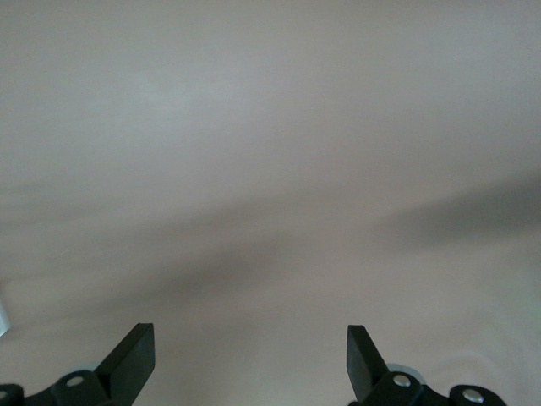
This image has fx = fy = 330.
<question>Now find how far pixel (128, 99) is from pixel (126, 221). Give it in centimeters. Leave out the unit.</question>
<answer>18.3</answer>
<question>Give me the depth of pixel (76, 394). Give it in centimeters. Leave out the unit.</question>
<answer>9.7</answer>
<question>From where the camera sits, does pixel (156, 39) lie nearer than pixel (201, 298)? Return a boolean.</question>
<answer>true</answer>
